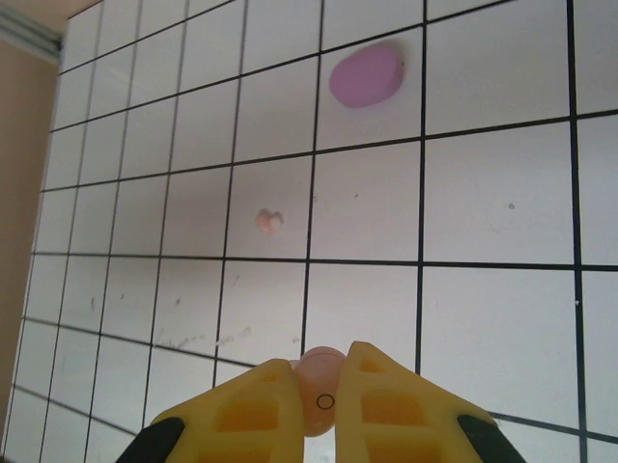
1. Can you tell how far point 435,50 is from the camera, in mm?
Roughly 307 mm.
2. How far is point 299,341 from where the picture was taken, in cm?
Close to 33.4 cm.
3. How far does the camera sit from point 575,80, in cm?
Point 575,80 sits about 25.4 cm away.
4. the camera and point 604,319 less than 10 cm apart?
No.
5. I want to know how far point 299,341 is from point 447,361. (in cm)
Close to 12.4 cm.
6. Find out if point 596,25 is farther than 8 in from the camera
Yes.
